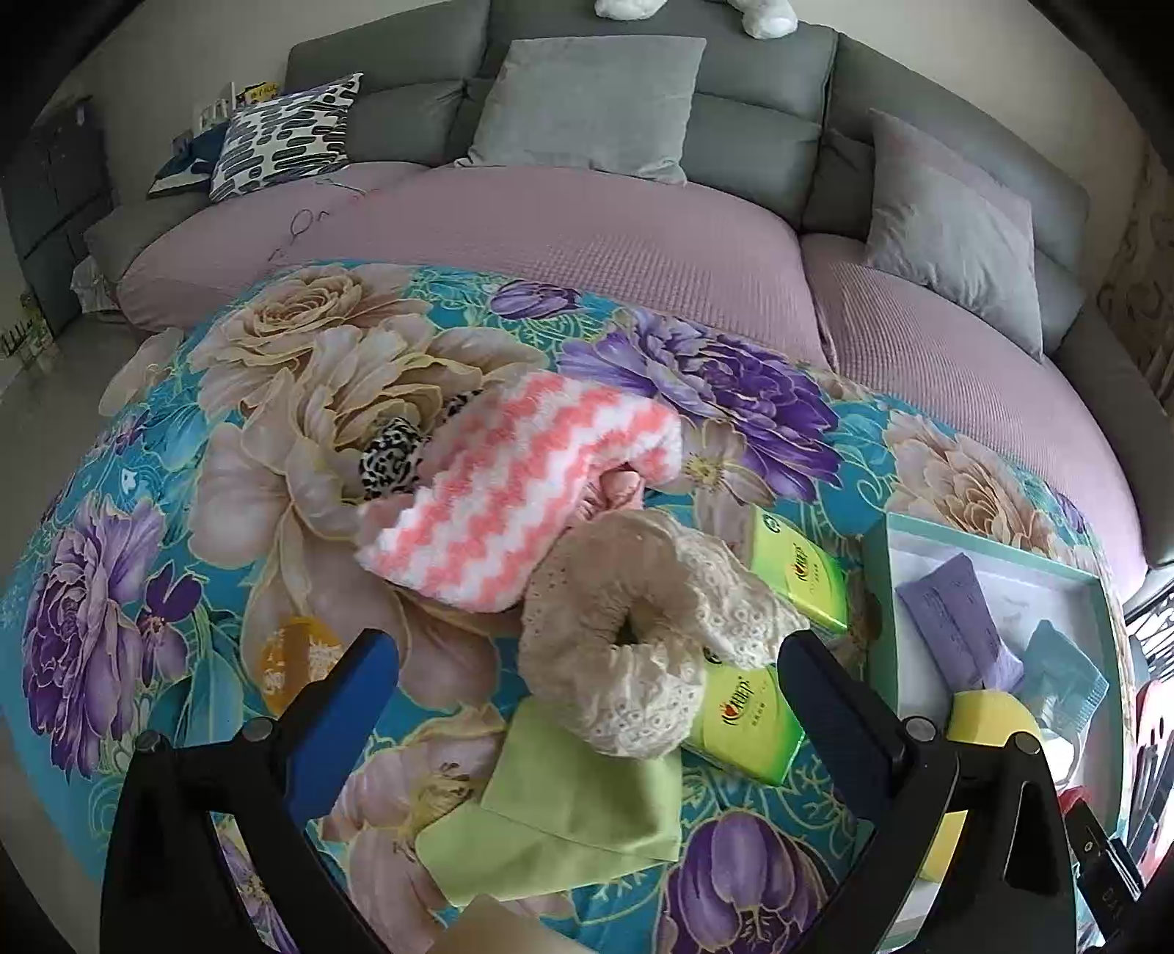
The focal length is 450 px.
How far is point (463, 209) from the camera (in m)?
0.464
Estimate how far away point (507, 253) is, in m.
0.397
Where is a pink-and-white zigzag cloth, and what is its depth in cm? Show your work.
Location: (507, 468)
Opposite edges: (392, 582), (629, 394)
Span in the image = √((629 - 392)² + (582 - 394)²) = 303 px
Physical span ≈ 11.4 cm
Depth = focal length × physical span / span in the image = 450 × 11.4 / 303 = 16.9 cm
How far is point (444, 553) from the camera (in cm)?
15.8
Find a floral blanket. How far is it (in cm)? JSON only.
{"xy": [205, 521], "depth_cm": 19.9}
